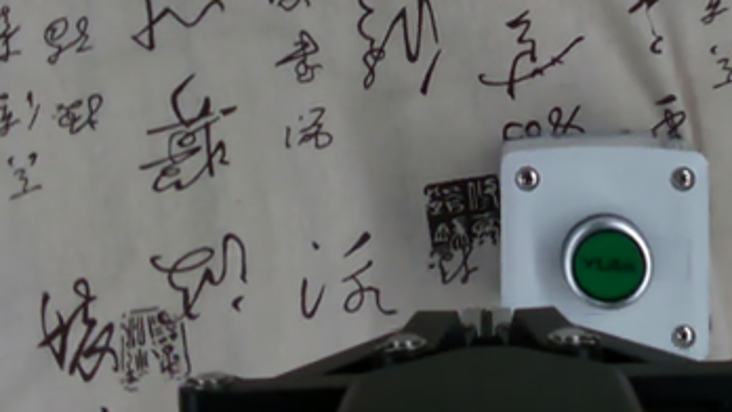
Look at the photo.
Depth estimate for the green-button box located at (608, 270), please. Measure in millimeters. 307 millimeters
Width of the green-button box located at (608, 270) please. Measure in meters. 0.024 meters
